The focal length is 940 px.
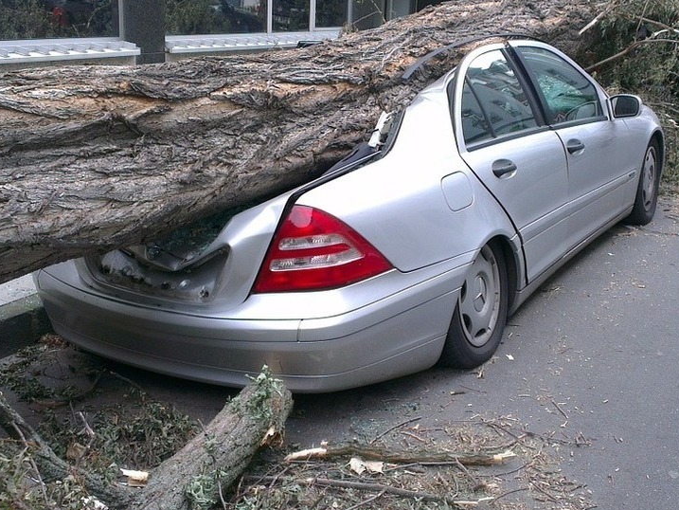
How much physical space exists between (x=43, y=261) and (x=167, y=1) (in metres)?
8.17

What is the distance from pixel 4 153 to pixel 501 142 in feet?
8.32

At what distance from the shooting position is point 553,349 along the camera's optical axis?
4.97 meters

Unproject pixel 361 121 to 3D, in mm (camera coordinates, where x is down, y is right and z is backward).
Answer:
(-702, 115, -4944)

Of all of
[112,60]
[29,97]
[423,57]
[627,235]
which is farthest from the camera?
[112,60]

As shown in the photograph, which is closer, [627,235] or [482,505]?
[482,505]

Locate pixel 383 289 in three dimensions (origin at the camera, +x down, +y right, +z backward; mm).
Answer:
(145, 183, -3948)

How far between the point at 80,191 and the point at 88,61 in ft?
23.0

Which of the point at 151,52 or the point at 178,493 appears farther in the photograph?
the point at 151,52

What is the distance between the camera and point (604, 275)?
623 centimetres

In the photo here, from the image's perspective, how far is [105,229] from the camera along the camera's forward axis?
3.63 metres

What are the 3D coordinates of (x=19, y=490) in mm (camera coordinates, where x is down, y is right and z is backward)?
(636, -866, -2594)

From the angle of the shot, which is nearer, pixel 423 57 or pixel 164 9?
pixel 423 57

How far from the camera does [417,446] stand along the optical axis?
3.90 meters

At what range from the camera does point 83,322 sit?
14.1 feet

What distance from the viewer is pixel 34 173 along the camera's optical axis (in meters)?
3.53

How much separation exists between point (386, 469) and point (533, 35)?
4.47 meters

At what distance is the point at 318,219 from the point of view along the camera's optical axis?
3831mm

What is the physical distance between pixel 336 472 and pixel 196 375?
2.65 feet

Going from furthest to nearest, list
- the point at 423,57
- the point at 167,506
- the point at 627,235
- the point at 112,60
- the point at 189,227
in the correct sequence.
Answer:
1. the point at 112,60
2. the point at 627,235
3. the point at 423,57
4. the point at 189,227
5. the point at 167,506

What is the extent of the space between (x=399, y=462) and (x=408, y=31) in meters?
3.16

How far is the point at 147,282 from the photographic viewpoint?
4.13 metres

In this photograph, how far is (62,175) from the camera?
359 cm
